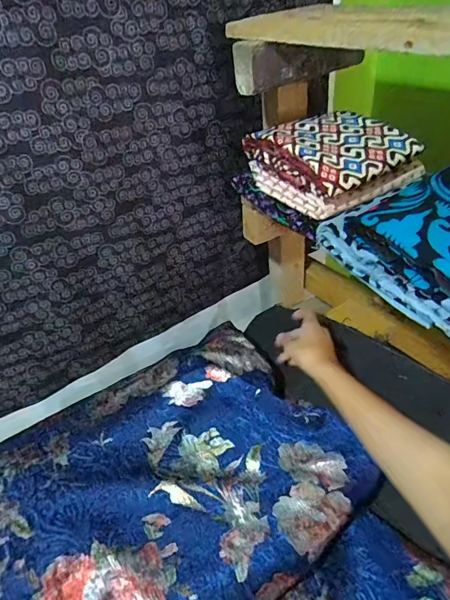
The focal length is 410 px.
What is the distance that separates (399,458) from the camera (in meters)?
0.387

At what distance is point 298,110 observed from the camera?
59.3 cm

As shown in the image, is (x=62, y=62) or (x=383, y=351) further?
(x=383, y=351)

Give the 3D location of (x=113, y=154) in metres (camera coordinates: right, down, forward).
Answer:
(-0.149, -0.196, 0.545)

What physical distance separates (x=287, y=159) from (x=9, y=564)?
51.1 centimetres

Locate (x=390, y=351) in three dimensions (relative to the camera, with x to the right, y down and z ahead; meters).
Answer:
(0.252, 0.079, 0.616)

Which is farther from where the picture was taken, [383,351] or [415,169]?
[383,351]

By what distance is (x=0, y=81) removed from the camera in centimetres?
43.3

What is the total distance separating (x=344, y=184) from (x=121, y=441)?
392mm

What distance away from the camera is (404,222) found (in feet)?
1.264

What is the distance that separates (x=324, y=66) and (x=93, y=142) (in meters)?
0.314

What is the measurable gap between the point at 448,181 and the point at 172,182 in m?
0.374

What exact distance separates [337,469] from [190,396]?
192mm

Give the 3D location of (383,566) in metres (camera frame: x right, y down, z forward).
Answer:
(0.152, 0.254, 0.387)

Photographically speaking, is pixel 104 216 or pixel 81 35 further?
pixel 104 216

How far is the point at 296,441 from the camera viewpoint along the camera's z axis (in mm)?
478

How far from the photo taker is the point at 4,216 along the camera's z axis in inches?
19.50

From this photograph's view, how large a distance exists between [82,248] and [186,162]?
0.201 m

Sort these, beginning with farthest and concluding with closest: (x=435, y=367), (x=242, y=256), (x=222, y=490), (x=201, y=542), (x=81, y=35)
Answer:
(x=242, y=256) → (x=435, y=367) → (x=81, y=35) → (x=222, y=490) → (x=201, y=542)

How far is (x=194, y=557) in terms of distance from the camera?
0.364 metres

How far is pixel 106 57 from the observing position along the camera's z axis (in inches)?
19.13

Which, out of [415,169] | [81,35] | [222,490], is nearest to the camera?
[222,490]

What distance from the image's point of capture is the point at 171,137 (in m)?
0.583
